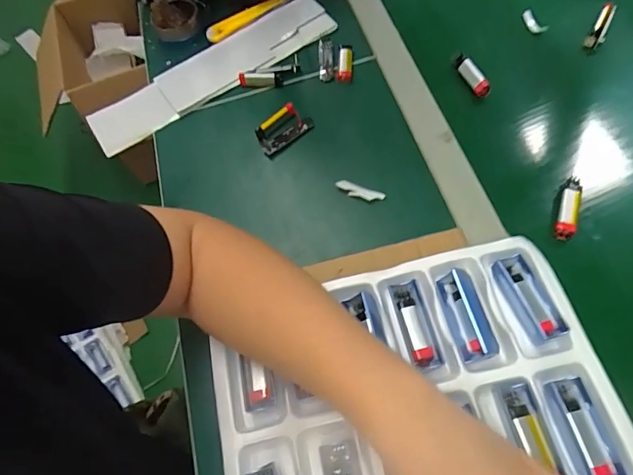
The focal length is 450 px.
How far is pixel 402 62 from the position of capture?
70.3cm

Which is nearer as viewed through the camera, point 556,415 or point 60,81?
point 556,415

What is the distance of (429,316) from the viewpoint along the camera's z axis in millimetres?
397

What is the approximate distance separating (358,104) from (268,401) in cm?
36.9

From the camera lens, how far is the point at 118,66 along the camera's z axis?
1.400 metres

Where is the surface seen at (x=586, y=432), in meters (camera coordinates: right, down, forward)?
(0.207, 0.149, 0.339)

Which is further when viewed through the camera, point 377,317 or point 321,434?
point 377,317

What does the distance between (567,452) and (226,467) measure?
0.263m

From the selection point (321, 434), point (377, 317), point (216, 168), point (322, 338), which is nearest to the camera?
point (322, 338)

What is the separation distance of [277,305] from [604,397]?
270 millimetres

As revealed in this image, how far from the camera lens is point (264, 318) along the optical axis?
0.333 metres

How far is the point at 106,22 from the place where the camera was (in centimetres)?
146.1

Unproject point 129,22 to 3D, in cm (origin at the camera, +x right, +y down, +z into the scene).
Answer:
(-59.9, -68.9, 144.2)

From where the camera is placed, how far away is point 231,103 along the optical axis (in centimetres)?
57.9

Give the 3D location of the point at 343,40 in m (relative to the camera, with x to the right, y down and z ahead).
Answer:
(0.036, -0.262, 0.592)

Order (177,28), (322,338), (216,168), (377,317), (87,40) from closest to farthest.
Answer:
(322,338) < (377,317) < (216,168) < (177,28) < (87,40)

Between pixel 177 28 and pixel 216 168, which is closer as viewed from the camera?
pixel 216 168

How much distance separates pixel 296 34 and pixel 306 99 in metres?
0.109

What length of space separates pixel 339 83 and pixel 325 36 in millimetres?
81

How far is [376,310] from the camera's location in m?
0.402

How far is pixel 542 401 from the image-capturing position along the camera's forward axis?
350mm

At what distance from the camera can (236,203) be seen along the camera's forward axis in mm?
557

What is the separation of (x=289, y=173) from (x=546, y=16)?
3.785ft
